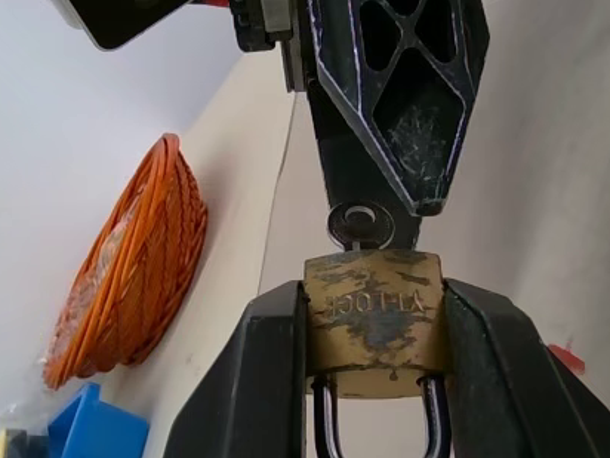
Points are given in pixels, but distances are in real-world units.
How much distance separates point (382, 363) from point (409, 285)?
1.4 centimetres

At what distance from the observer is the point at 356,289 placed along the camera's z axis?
9.1cm

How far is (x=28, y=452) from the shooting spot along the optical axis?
49.9 centimetres

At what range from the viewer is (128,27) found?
17.3cm

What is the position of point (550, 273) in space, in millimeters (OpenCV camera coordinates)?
(79, 14, 185)

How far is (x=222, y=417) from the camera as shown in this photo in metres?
0.064

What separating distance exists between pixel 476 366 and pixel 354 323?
2.0cm

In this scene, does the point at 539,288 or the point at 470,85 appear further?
the point at 539,288

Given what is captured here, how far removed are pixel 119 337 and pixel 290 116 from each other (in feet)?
0.787

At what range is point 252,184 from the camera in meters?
0.524

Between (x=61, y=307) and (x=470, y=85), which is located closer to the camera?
(x=470, y=85)

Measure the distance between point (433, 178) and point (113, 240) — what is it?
1.763 feet

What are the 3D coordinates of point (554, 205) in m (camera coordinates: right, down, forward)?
(0.085, -0.008, 0.197)

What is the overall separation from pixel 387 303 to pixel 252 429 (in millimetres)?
34

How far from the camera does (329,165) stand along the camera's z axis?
4.94 inches

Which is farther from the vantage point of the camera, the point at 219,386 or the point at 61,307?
the point at 61,307

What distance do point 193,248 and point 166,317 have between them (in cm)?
6.7

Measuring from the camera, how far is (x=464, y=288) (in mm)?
92

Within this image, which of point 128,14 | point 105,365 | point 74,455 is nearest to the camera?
point 128,14

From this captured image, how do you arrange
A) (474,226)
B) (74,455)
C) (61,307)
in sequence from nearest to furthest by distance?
(474,226) < (74,455) < (61,307)

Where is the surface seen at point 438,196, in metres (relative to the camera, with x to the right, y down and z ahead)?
(0.021, -0.005, 0.093)

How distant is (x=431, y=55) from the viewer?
0.087 metres

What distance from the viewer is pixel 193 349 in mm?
469
